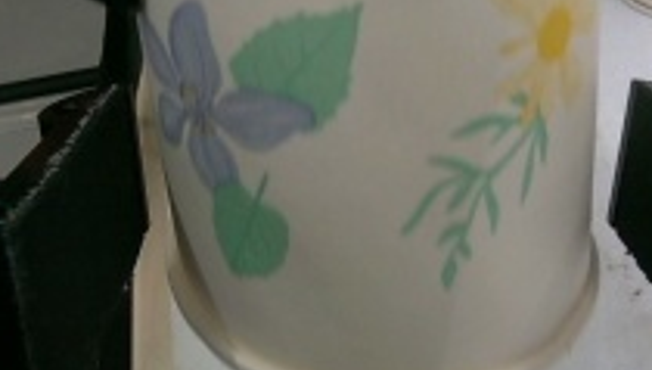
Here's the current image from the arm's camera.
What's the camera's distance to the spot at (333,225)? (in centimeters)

7.6 cm

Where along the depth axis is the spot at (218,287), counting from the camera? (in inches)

3.5 in

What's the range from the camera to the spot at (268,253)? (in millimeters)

80 mm

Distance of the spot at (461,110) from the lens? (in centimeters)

7.0 cm

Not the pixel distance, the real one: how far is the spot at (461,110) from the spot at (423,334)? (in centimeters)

2.8 cm

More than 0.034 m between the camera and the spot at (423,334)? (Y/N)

Y

